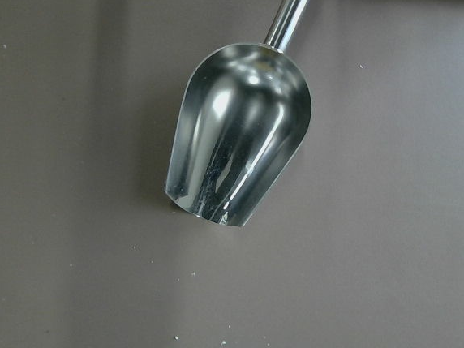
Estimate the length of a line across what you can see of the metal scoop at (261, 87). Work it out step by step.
Real size ≈ 9.0 cm
Opposite edges: (194, 72), (309, 99)
Size in the image = sqrt((309 - 194)^2 + (99 - 72)^2) = 118 px
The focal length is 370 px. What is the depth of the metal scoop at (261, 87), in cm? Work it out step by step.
Depth = focal length * real size / size in the image = 370 * 9.0 / 118 = 28.2 cm
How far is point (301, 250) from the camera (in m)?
0.32
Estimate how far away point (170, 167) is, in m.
0.30
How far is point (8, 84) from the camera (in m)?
0.31
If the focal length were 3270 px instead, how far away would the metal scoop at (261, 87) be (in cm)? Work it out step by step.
Depth = focal length * real size / size in the image = 3270 * 9.0 / 118 = 249.4 cm
